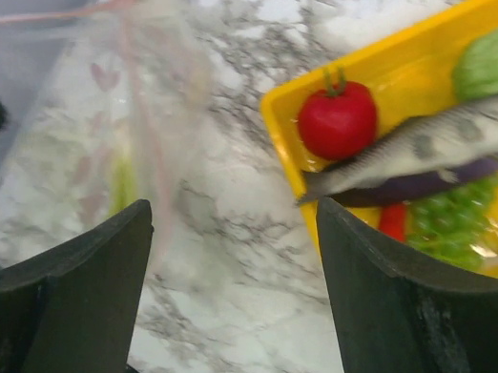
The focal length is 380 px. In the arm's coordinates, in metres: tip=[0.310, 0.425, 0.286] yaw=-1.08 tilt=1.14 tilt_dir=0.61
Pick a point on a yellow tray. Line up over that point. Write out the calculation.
Yellow tray: pixel (370, 66)
Where the gripper would land: (310, 237)
Gap right in the picture ~ 0.074 m
Gap up in the picture ~ 0.164 m
Picture right, in the arm's axes = (cos(yaw), sin(yaw)) = (cos(-1.08), sin(-1.08)) = (0.471, -0.882)
Picture up, in the arm's axes = (-sin(yaw), cos(yaw)) = (0.882, 0.471)
Move = gap right * picture right + gap up * picture up = 0.074 * (0.471, -0.882) + 0.164 * (0.882, 0.471) = (0.180, 0.012) m
Target = tip + move = (0.310, 0.425) + (0.180, 0.012) = (0.490, 0.437) m
Length of the move = sqrt(0.180**2 + 0.012**2) = 0.180 m
Lined up before moving (within 0.02 m)? 0.180 >= 0.02, so no
